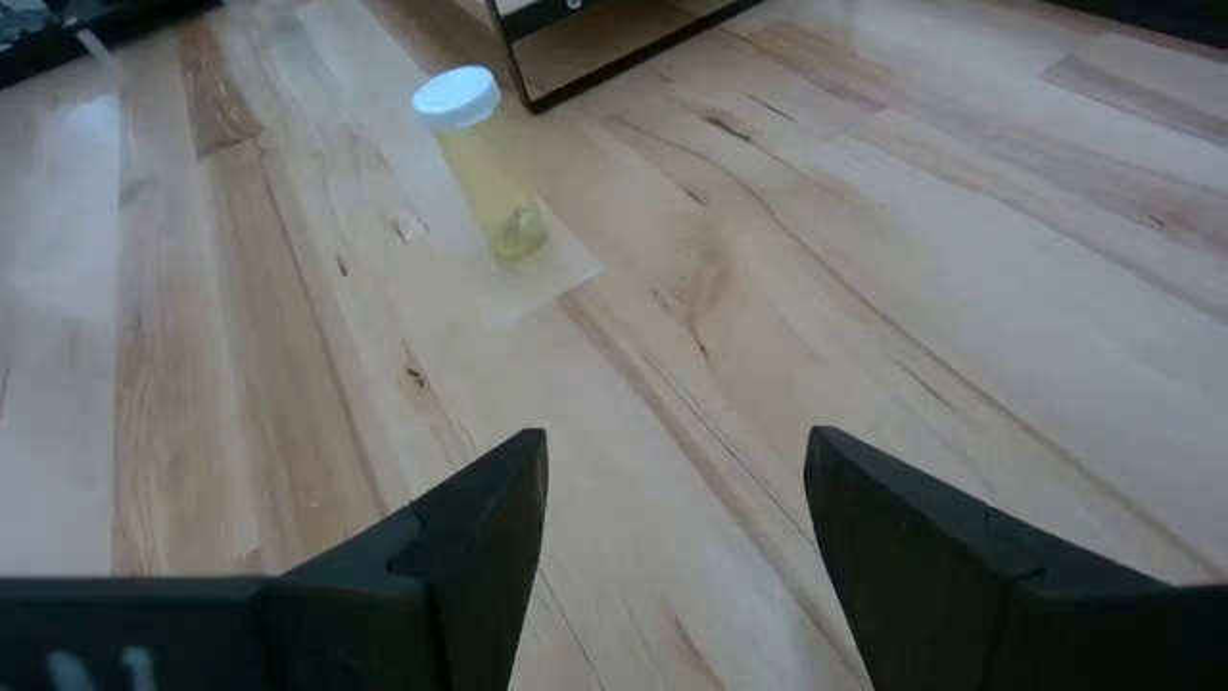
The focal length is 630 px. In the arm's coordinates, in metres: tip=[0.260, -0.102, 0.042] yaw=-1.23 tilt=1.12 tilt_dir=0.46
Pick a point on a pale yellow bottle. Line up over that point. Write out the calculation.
Pale yellow bottle: at (457, 98)
Where the gripper would land: (711, 569)
Error right in the image ≈ -0.055 m
Error up in the image ≈ 0.120 m
Image right, in the arm's axes = (cos(yaw), sin(yaw)) = (cos(-1.23), sin(-1.23)) = (0.334, -0.942)
Image up, in the arm's axes = (-sin(yaw), cos(yaw)) = (0.942, 0.334)
Move = error right * image right + error up * image up = -0.055 * (0.334, -0.942) + 0.120 * (0.942, 0.334) = (0.095, 0.092) m
Target = tip + move = (0.260, -0.102) + (0.095, 0.092) = (0.355, -0.010) m
Distance to move = sqrt(0.095^2 + 0.092^2) = 0.132 m
Lined up before the move (within 0.02 m)? 0.132 >= 0.02, so no
